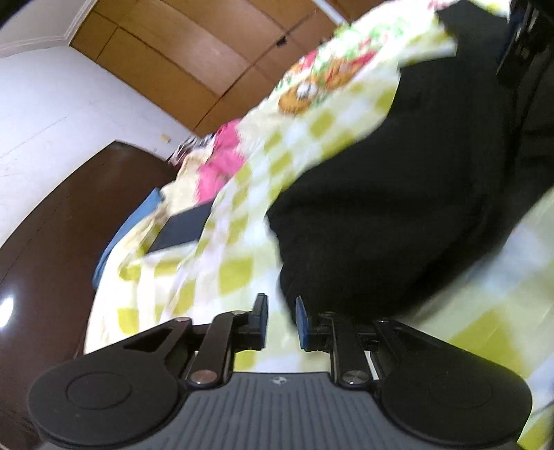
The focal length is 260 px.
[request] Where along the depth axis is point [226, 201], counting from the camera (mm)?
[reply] 600 mm
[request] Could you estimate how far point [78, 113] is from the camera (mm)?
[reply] 1157 mm
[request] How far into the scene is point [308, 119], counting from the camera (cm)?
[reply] 48.9 cm
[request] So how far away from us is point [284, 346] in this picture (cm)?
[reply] 23.2 cm
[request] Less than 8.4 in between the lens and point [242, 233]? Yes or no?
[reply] no
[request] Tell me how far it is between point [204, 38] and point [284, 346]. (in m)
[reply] 2.406 m
